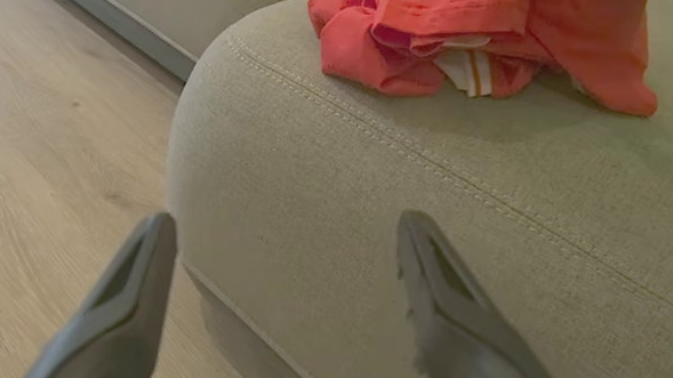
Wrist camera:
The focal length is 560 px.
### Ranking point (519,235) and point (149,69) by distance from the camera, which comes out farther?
Looks like point (149,69).

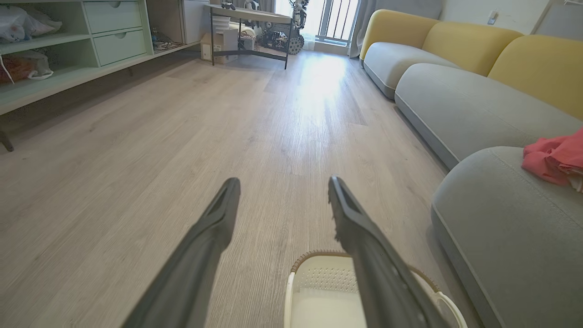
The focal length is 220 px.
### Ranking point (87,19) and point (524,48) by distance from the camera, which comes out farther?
Looks like point (524,48).

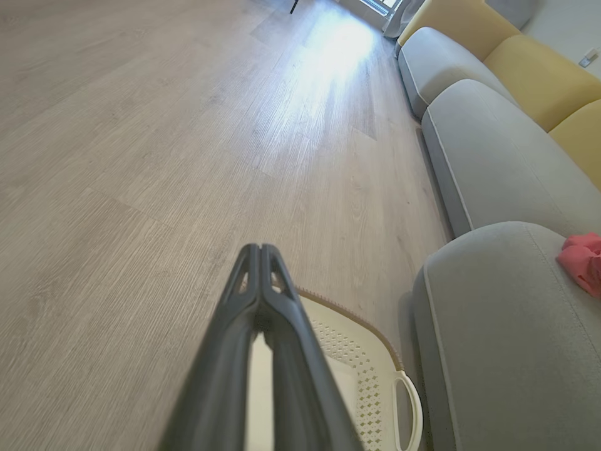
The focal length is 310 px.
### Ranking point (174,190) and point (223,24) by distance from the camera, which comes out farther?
Looks like point (223,24).

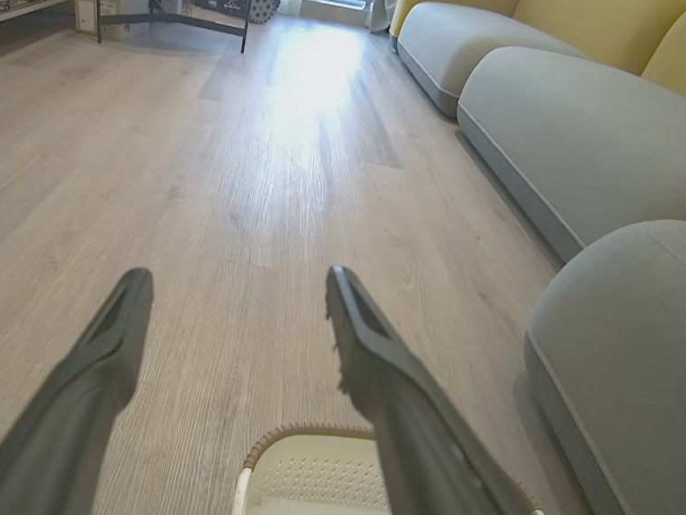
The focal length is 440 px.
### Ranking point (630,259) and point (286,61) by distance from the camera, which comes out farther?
Looks like point (286,61).

